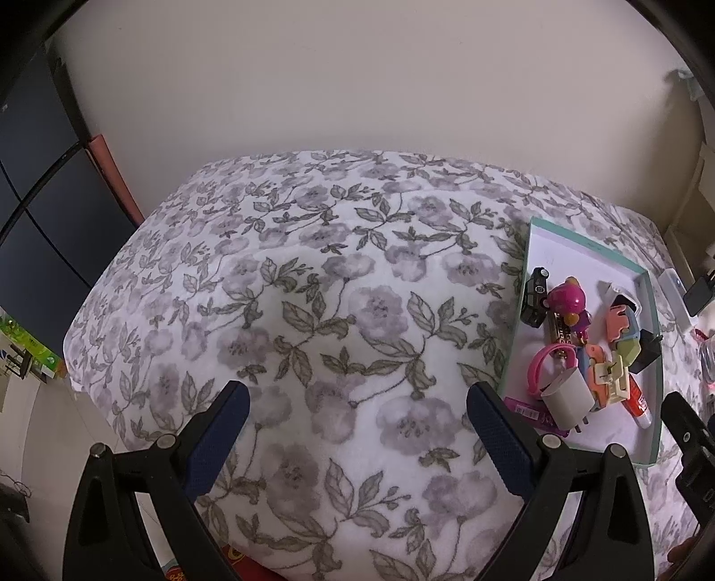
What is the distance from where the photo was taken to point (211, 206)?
0.518 meters

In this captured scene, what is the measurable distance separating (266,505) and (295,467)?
0.052m

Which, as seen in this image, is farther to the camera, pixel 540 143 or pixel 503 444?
pixel 540 143

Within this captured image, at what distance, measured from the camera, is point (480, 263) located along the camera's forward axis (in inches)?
12.77

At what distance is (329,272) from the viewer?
0.350 meters

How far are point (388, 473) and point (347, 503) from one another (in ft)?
0.152

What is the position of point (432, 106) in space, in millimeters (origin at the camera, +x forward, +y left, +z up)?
(429, -153, 403)

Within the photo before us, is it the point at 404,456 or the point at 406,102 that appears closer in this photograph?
the point at 404,456

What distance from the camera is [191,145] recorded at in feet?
2.316

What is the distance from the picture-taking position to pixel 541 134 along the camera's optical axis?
0.371 m

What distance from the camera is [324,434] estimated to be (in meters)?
0.239

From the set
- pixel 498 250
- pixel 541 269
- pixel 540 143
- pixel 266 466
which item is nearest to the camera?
pixel 266 466

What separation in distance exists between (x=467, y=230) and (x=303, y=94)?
49.7cm

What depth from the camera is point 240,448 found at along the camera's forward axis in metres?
0.236

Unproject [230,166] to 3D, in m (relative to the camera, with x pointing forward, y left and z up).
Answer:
(0.634, 0.348, 0.391)

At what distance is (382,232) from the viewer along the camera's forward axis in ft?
1.243

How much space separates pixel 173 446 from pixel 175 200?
76.8cm

